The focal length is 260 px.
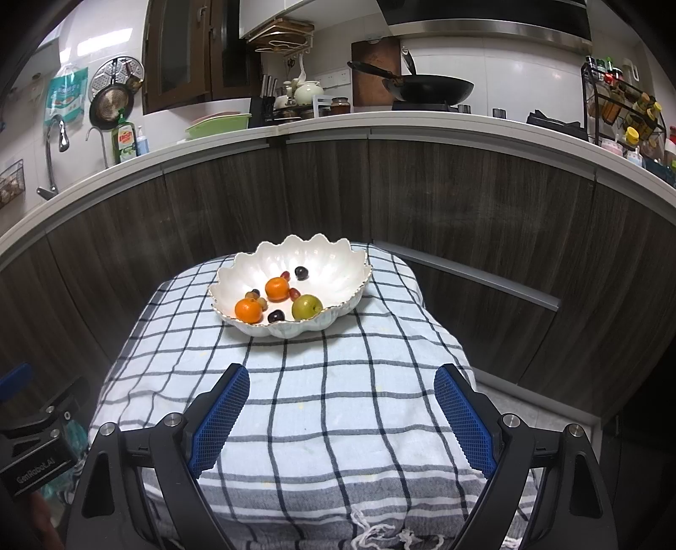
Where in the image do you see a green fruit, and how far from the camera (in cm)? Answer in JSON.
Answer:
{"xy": [306, 307], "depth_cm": 38.4}

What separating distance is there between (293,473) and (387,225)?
0.671 m

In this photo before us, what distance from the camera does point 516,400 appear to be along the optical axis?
704 millimetres

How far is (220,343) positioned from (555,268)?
28.65 inches

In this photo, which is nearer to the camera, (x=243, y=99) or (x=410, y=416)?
(x=410, y=416)

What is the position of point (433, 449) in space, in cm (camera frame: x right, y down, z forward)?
(9.3, 16.0, 21.8)

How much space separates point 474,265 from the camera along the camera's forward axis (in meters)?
0.624

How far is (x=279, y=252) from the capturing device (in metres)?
0.549

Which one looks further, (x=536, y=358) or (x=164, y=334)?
(x=536, y=358)

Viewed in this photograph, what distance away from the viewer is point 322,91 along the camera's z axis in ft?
3.471

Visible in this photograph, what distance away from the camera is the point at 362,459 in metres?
0.229

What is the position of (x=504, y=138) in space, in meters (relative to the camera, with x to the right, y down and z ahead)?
(0.353, -0.331, 0.410)

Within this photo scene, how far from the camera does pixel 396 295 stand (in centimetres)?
46.5

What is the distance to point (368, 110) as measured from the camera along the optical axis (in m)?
1.069

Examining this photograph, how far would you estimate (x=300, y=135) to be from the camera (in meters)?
0.762

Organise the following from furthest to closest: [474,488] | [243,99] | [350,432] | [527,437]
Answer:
[243,99] → [350,432] → [474,488] → [527,437]

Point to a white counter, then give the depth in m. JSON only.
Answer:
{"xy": [380, 123], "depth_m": 0.561}

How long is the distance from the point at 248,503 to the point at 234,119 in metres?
1.247

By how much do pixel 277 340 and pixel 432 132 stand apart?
22.44 inches
